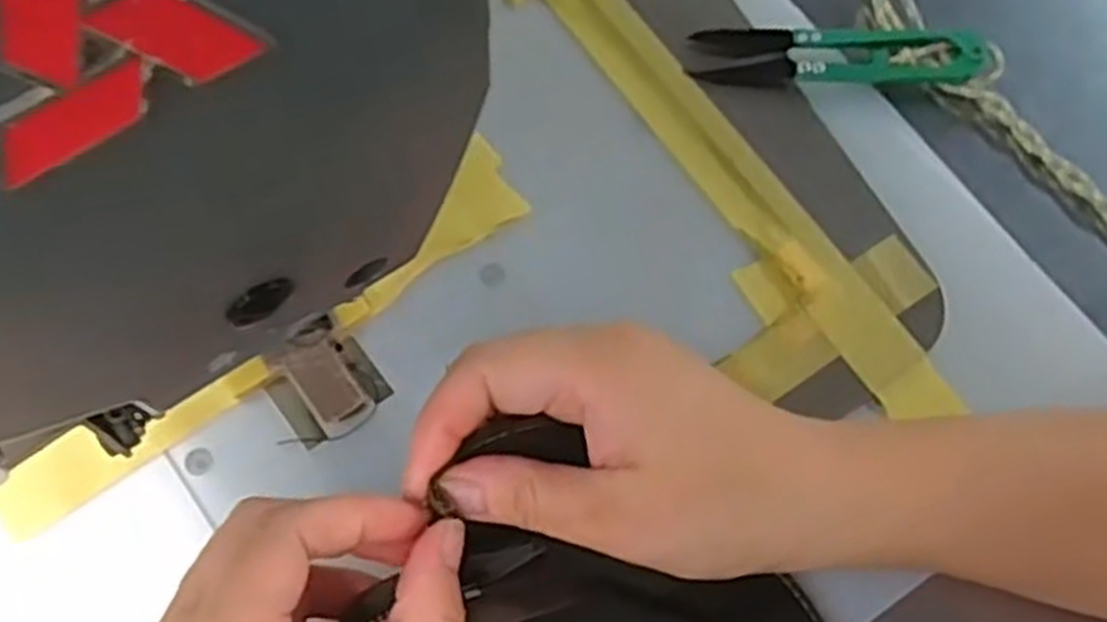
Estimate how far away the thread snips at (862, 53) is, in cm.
35.4
